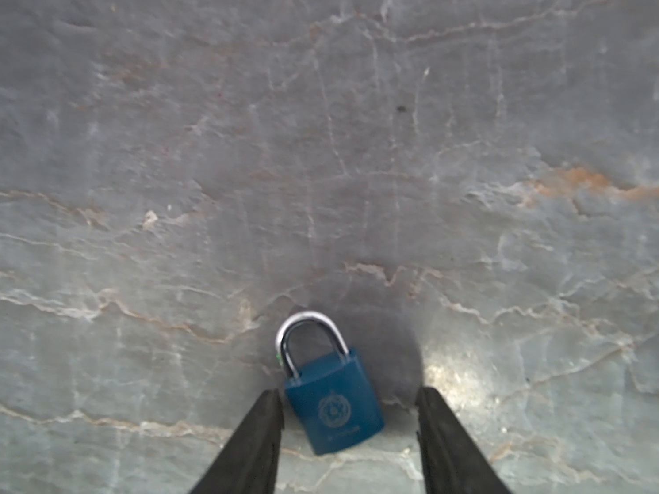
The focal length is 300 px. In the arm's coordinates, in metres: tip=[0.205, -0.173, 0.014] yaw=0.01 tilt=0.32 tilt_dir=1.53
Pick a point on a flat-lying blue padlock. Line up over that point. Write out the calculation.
Flat-lying blue padlock: pixel (334, 411)
Spot straight below the gripper: (341, 411)
Error right in the image ≈ -0.002 m
Error up in the image ≈ 0.003 m
Image right, in the arm's axes = (cos(yaw), sin(yaw)) = (cos(0.01), sin(0.01)) = (1.000, 0.010)
Image up, in the arm's axes = (-sin(yaw), cos(yaw)) = (-0.010, 1.000)
Move = error right · image right + error up · image up = -0.002 · (1.000, 0.010) + 0.003 · (-0.010, 1.000) = (-0.002, 0.003) m
Target = tip + move = (0.205, -0.173) + (-0.002, 0.003) = (0.203, -0.170) m
Length of the move = √((-0.002)² + 0.003²) = 0.004 m
Lined up to begin with (within 0.02 m)? 0.004 < 0.02, so yes
